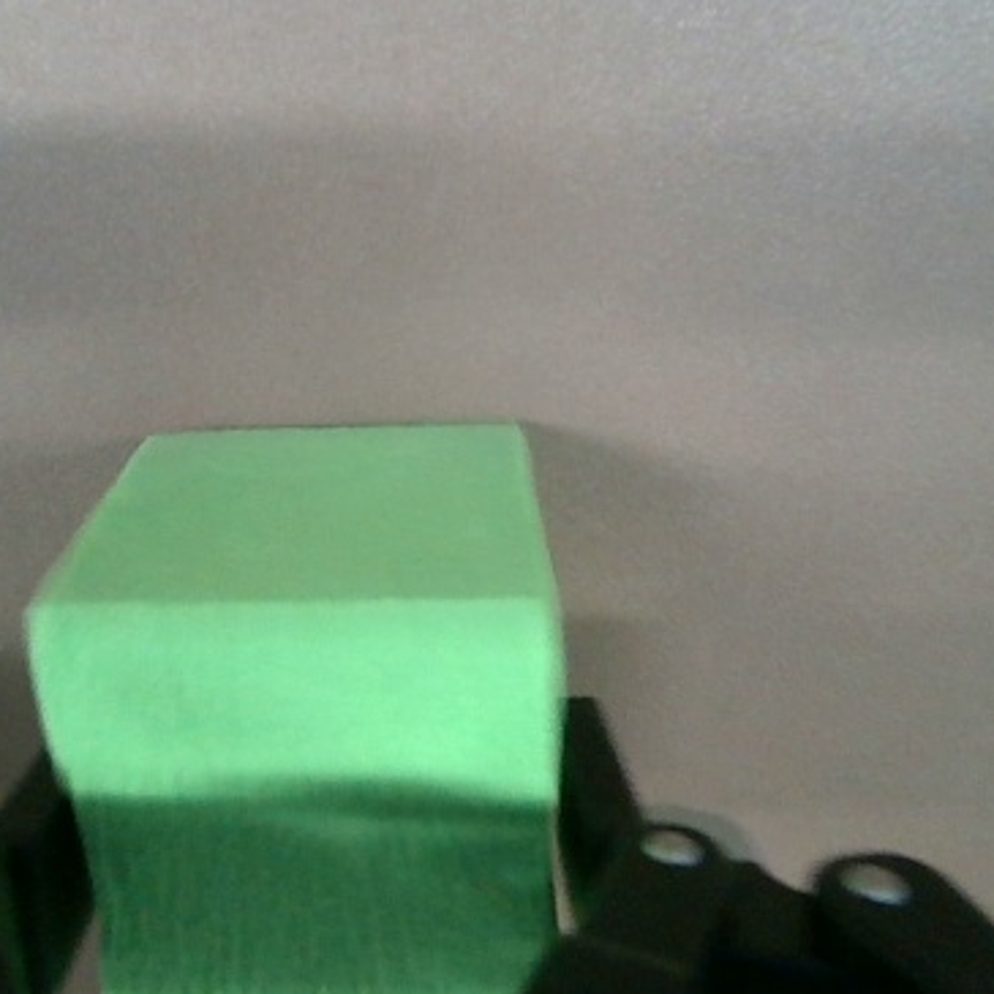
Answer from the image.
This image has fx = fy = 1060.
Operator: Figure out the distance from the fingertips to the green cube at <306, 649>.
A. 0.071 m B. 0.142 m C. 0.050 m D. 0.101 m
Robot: C
